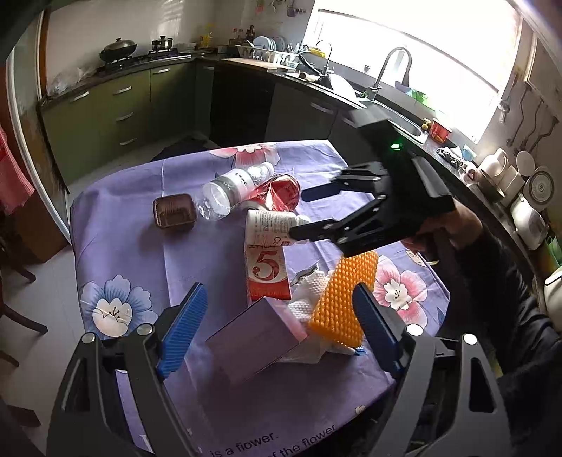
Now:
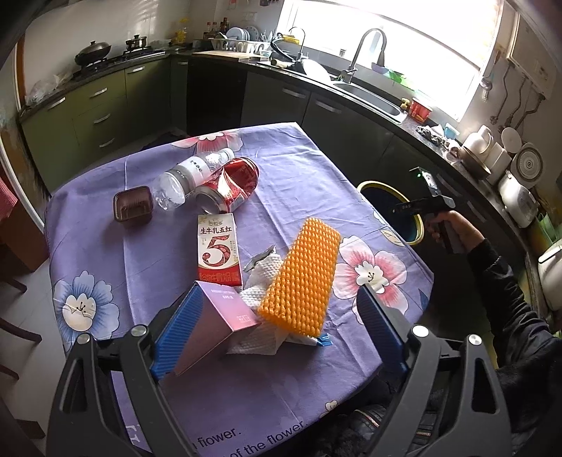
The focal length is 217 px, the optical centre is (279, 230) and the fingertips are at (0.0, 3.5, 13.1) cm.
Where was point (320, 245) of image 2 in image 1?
[363, 265]
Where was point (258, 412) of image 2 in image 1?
[295, 418]
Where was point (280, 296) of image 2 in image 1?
[329, 311]
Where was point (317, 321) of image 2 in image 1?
[359, 333]
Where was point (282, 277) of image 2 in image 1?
[331, 293]
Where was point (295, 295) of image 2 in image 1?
[342, 310]
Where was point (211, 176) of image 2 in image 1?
[257, 190]
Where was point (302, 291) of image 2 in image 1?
[348, 306]
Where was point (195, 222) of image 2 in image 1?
[241, 235]
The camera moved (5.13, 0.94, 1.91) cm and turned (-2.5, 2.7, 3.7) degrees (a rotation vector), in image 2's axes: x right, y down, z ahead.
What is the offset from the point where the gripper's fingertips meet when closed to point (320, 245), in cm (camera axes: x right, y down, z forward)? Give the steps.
In image 1: (363, 265)
Lens distortion: too large to triangulate
Estimated depth ≈ 26.2 cm
Right of the camera ≈ 5.1 cm
Down from the camera ≈ 1.9 cm
From the fingertips = (right, down, depth) − fingertips = (5.1, 1.9, 26.2) − (0.0, 3.5, 13.1) = (5.1, -1.6, 13.1) cm
Would the fingertips close on that exact spot? no
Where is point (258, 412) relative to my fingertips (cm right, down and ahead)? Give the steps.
In image 1: (295, 418)
Lens distortion: too large to triangulate
Estimated depth ≈ 18.5 cm
Right of the camera ≈ -2.4 cm
Down from the camera ≈ 21.3 cm
From the fingertips = (right, down, depth) − fingertips = (-2.4, 21.3, 18.5) − (0.0, 3.5, 13.1) = (-2.4, 17.8, 5.4) cm
Would the fingertips close on that exact spot? no
